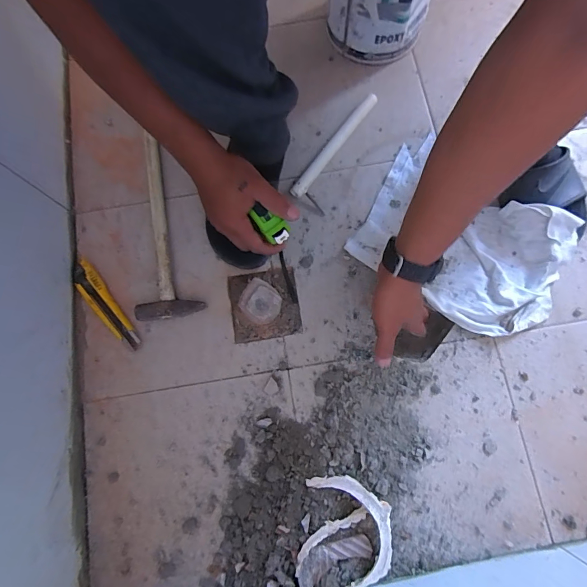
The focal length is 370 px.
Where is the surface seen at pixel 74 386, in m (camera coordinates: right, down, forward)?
(-0.315, 0.134, 0.532)

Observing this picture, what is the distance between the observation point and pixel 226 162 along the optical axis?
17.02 inches

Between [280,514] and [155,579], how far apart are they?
0.615 ft

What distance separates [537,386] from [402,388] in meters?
0.189

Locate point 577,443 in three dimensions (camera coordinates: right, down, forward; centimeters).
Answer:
(38.5, 20.3, 50.1)

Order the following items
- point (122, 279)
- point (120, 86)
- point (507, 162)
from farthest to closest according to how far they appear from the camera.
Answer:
point (122, 279)
point (120, 86)
point (507, 162)

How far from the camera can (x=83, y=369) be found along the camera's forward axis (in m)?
0.547

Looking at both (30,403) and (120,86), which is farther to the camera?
(30,403)

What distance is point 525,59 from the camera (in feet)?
0.950

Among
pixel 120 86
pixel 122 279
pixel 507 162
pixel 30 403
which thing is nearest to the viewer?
pixel 507 162

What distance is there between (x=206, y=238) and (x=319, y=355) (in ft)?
0.842

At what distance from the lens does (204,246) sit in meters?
0.589

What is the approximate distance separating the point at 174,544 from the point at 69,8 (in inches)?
24.04

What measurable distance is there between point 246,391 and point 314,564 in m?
0.231

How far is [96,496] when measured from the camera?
0.517 metres

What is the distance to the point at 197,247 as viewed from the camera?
588 mm

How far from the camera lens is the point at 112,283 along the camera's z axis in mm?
568

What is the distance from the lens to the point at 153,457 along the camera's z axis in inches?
20.50

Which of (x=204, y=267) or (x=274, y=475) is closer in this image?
(x=274, y=475)

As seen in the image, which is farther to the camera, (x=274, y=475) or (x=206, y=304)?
(x=206, y=304)

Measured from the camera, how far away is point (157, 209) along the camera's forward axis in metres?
0.572

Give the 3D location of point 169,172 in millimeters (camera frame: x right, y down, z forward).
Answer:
(-201, -196, 603)

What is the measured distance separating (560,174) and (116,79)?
57.9 cm
